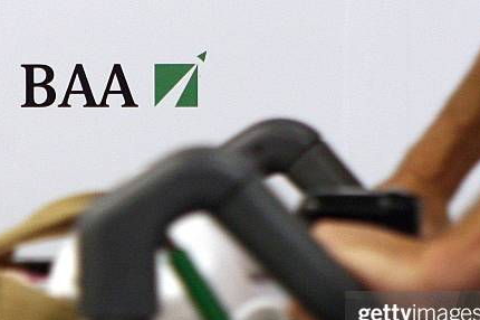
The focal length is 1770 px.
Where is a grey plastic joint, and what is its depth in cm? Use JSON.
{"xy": [145, 228], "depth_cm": 111.4}
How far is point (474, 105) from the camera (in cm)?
147.2
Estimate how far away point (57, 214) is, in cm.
124.3
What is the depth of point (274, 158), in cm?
145.5
